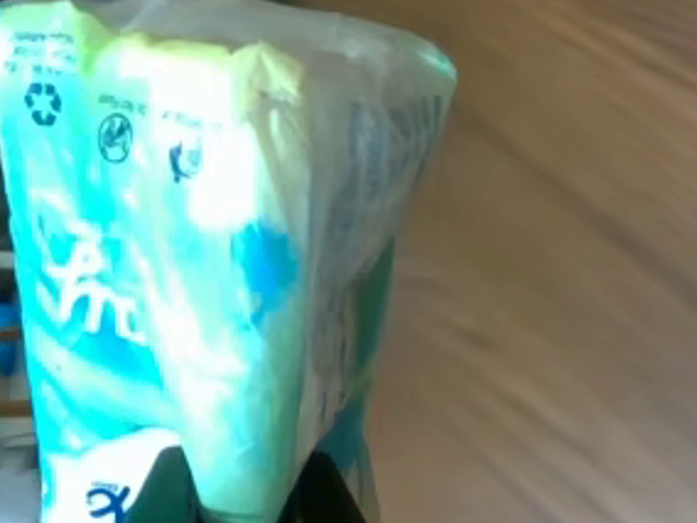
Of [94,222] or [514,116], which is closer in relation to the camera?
[94,222]

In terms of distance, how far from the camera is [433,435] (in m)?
0.46

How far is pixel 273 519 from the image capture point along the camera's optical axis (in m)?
0.08

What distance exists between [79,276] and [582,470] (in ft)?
1.12

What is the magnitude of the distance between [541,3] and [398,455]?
0.27 m

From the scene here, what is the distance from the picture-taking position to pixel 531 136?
415 millimetres

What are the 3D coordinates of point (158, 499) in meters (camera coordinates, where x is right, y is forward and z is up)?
(-0.019, 0.079, -0.023)

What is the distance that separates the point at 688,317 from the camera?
348mm

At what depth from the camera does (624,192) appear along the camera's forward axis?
373 millimetres

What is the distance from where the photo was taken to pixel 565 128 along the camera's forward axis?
39.9 centimetres

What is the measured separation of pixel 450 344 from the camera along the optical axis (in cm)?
45.3

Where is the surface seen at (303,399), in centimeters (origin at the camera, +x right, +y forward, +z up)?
(-0.5, 7.7, -1.3)

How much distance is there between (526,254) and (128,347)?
348 millimetres

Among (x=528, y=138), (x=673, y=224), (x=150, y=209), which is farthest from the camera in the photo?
(x=528, y=138)

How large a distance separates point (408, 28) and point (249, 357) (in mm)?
448

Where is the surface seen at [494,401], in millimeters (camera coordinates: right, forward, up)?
(74, 429, -72)

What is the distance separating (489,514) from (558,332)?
10.4 cm

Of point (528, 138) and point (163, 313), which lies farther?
point (528, 138)

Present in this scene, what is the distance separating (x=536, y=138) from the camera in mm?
412

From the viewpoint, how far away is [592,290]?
38.4cm

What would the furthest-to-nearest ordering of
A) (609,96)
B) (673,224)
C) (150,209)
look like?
(609,96) → (673,224) → (150,209)
